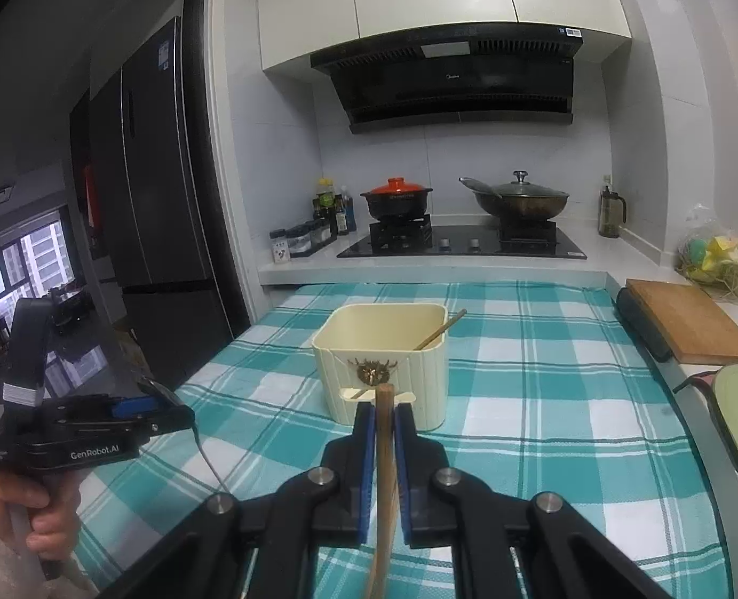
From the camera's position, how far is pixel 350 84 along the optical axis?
1.030 meters

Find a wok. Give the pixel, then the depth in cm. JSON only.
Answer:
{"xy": [519, 201], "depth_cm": 83.7}

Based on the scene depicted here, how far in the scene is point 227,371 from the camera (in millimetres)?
582

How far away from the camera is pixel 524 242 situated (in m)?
0.923

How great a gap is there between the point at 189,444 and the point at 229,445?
0.241ft

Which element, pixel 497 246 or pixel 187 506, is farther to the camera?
pixel 497 246

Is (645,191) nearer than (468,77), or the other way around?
(645,191)

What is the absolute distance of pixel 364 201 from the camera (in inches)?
55.63

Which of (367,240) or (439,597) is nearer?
(439,597)

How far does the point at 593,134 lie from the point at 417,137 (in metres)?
0.730

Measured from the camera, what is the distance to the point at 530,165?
1.108 meters

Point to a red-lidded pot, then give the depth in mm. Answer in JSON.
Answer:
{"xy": [396, 198], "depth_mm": 1020}

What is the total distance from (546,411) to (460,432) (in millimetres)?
125

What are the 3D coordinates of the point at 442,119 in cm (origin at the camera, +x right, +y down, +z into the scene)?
(27.1, -69.1, 109.7)

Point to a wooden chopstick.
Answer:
[384,468]

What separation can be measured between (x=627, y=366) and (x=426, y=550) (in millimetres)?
438

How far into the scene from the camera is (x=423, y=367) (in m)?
0.351

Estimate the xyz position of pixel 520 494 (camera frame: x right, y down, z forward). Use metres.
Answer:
(0.158, 0.202, 0.273)

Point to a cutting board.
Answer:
(687, 324)

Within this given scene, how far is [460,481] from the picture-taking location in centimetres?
7.0

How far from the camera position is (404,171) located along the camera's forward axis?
130.0cm
